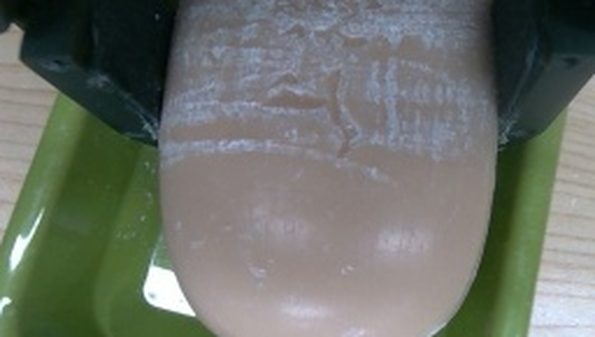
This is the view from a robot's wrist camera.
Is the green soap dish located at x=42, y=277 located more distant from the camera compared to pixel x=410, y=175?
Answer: Yes
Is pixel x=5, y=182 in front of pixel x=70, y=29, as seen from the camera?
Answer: No
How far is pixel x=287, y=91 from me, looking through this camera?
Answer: 7.1 cm
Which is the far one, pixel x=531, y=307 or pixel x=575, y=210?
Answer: Pixel x=575, y=210
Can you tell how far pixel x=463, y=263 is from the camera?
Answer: 7.3 cm
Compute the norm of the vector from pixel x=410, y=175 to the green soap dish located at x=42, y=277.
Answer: 6.7 cm
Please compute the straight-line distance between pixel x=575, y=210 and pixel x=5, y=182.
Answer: 14.1 cm
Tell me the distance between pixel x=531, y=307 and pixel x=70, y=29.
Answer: 8.2 cm
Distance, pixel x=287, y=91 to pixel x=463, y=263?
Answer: 3.6 cm
